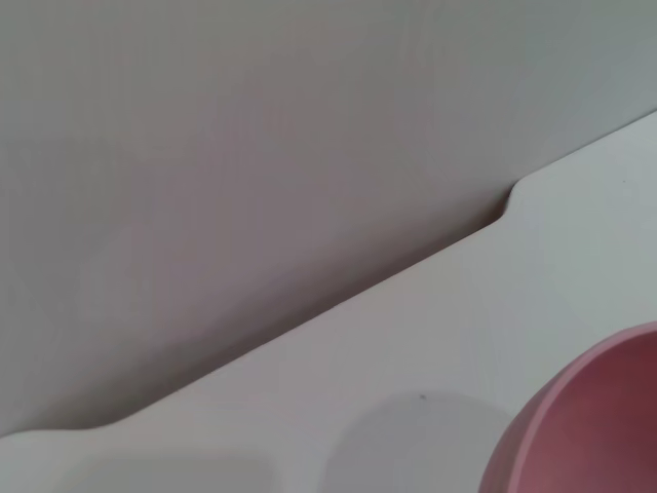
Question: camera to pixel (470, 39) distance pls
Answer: 13.5in, roughly.

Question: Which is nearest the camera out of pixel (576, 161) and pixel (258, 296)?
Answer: Pixel (258, 296) sits closer.

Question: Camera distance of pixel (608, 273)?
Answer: About 17.3in.

